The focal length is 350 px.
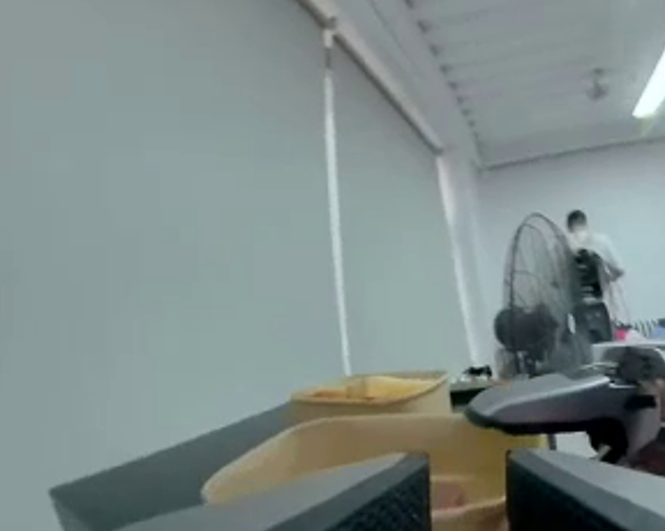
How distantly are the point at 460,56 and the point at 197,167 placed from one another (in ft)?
6.78

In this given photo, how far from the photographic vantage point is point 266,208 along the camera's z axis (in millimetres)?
1149

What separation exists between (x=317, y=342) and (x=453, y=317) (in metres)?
1.66

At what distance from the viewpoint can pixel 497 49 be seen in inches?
79.04

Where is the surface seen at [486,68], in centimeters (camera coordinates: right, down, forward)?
(102.0, -149.3, 221.3)

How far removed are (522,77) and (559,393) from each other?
2913 mm

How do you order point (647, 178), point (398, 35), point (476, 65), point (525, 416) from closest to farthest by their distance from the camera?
point (525, 416)
point (398, 35)
point (476, 65)
point (647, 178)

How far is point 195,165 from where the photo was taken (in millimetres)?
935

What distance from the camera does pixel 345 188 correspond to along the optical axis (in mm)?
1566

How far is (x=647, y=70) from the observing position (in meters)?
1.81

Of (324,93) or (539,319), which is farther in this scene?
(324,93)

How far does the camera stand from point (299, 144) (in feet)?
4.36

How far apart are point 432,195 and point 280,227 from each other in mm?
1828

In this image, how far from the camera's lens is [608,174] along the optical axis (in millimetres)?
2858

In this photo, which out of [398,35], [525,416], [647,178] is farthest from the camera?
[647,178]

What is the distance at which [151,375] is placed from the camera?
0.75 meters

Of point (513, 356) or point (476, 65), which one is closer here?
point (513, 356)

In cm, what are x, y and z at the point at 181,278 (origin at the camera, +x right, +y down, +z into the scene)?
(-35.9, 2.7, 86.2)

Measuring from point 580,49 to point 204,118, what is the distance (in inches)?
97.42

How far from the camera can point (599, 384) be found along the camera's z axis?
138mm

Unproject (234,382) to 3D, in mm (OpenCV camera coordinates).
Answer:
(-267, 298, 936)

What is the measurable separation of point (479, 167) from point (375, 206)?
2.42m

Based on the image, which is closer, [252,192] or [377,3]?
[252,192]
